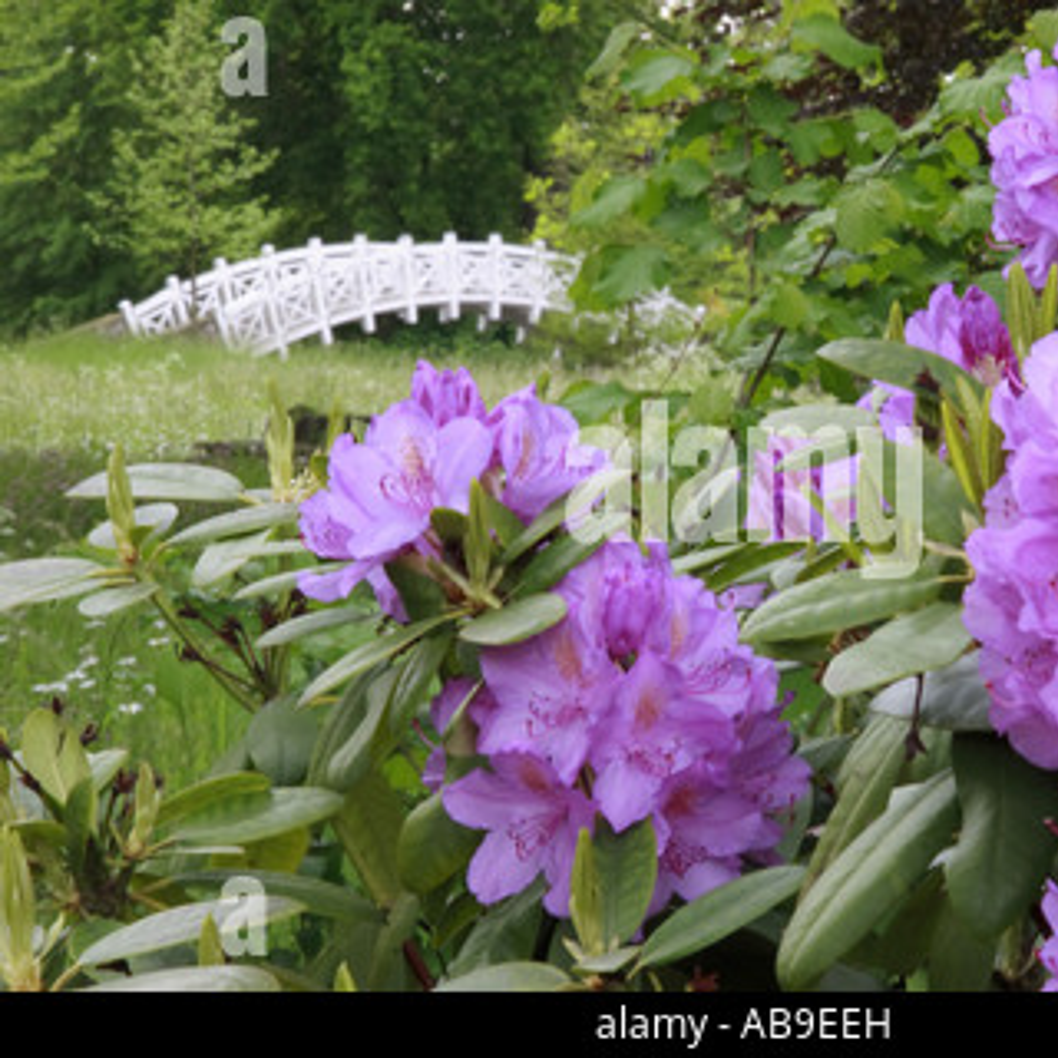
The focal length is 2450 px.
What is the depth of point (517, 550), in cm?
94.5
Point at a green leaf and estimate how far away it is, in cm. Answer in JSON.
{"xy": [867, 881], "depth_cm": 84.5}
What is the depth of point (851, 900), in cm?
84.2
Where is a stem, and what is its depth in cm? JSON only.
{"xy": [206, 662], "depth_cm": 115.4}
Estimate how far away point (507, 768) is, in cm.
94.4
